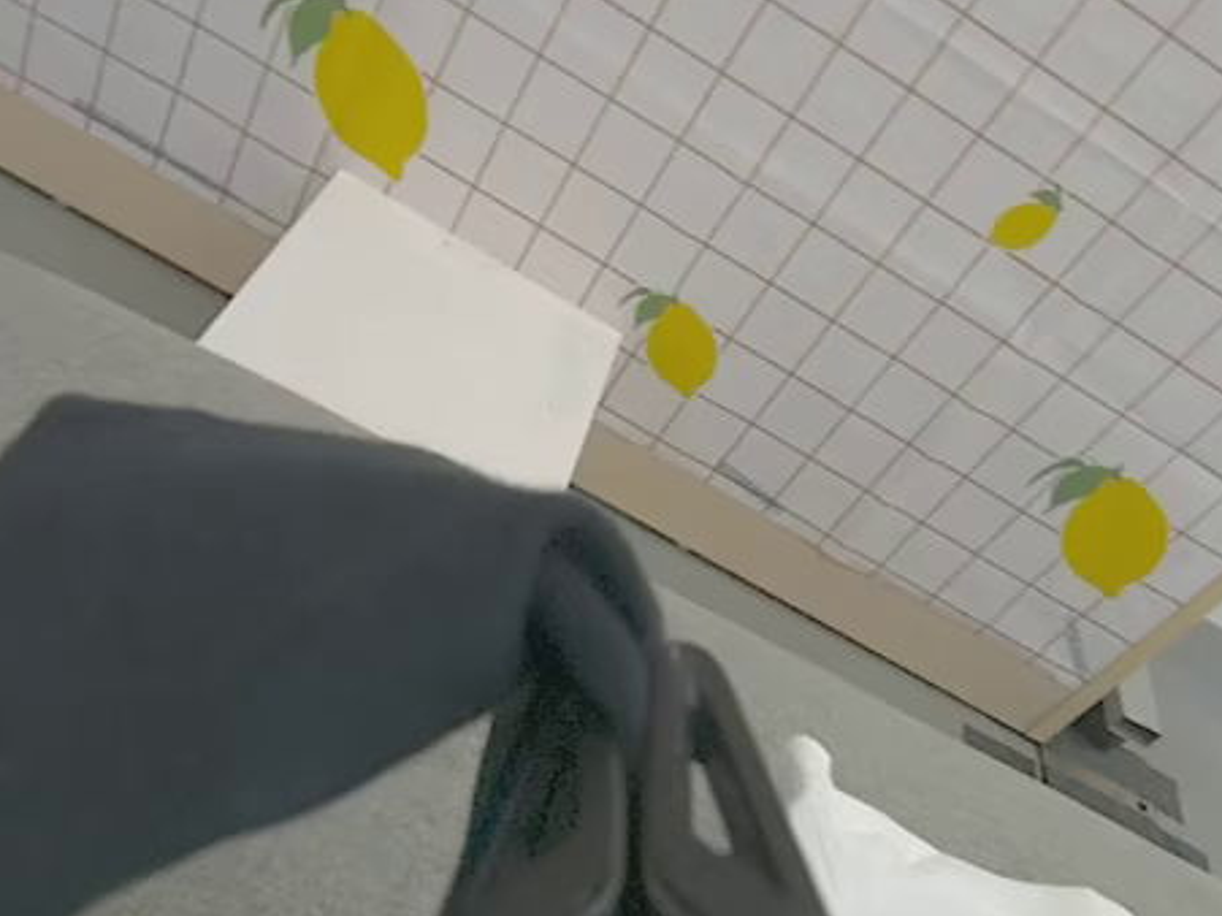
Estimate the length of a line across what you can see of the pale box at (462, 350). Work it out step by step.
True size ~ 22.2 cm
Opposite edges: (270, 253), (594, 417)
Apparent size = sqrt((594 - 270)**2 + (417 - 253)**2) = 363 px
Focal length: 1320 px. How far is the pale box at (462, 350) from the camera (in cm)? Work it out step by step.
Distance from the camera = focal length * true size / apparent size = 1320 * 22.2 / 363 = 80.7 cm
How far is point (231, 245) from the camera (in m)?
0.930
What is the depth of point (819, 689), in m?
0.469
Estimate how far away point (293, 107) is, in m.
0.848
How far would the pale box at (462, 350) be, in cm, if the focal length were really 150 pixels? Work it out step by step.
Distance from the camera = focal length * true size / apparent size = 150 * 22.2 / 363 = 9.2 cm
